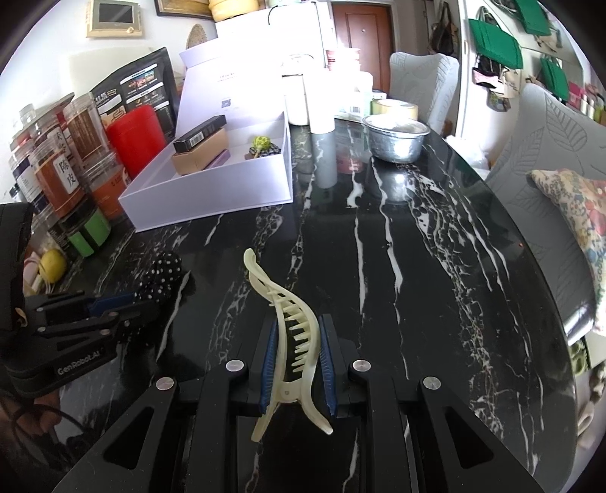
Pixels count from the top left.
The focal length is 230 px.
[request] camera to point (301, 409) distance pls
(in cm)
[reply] 12.0
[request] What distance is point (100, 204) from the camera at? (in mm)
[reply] 264
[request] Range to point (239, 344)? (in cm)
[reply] 15.3
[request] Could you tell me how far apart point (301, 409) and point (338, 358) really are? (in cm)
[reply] 6.4
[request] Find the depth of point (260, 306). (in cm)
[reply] 17.3
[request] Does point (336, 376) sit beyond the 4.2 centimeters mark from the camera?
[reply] yes
